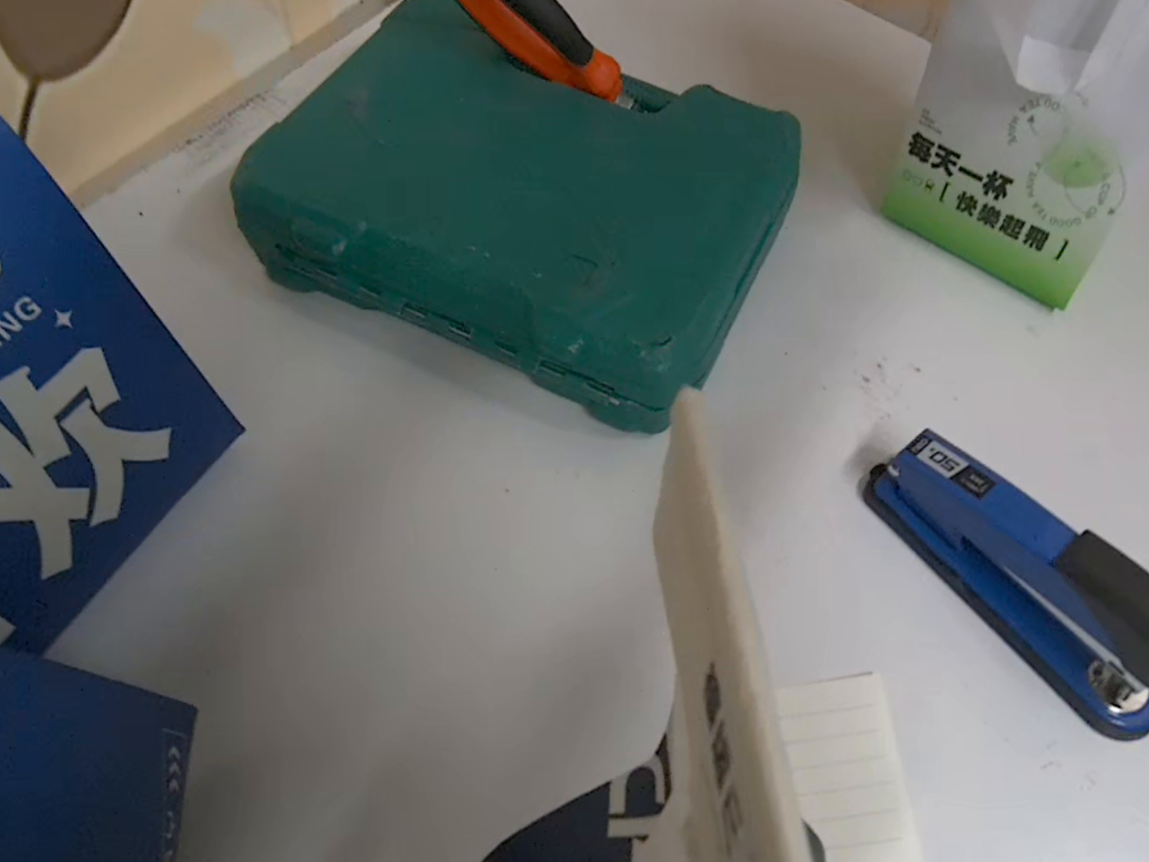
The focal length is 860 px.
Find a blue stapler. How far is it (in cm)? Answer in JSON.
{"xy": [1111, 636], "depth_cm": 34.9}
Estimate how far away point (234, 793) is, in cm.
32.5
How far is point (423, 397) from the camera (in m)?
0.42
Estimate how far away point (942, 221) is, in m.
0.49
